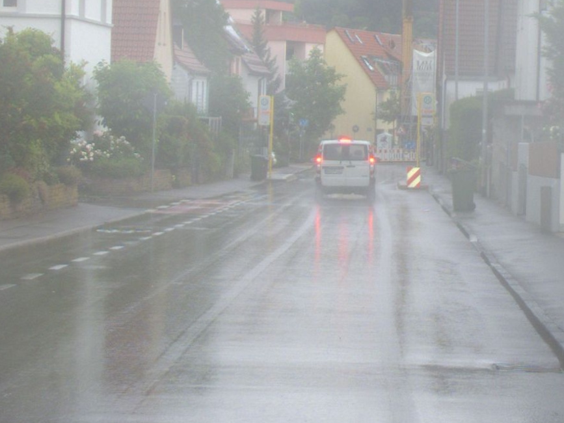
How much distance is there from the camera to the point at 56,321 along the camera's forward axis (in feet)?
144

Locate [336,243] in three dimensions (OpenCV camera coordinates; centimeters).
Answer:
(165, 94, 6737)

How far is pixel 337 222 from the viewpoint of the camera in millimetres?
67380

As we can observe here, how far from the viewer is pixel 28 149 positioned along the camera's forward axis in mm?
43793

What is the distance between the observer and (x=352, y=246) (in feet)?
221

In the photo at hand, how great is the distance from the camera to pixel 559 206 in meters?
42.7

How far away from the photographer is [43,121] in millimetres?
44146

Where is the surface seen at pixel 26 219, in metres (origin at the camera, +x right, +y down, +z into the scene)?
(-4.53, 0.14, 39.67)

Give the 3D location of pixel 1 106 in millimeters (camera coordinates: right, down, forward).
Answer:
(-5438, -2023, 43288)

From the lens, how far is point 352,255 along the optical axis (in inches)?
2652

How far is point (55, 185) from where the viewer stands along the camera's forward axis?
1823 inches

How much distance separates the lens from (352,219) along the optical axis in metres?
67.4
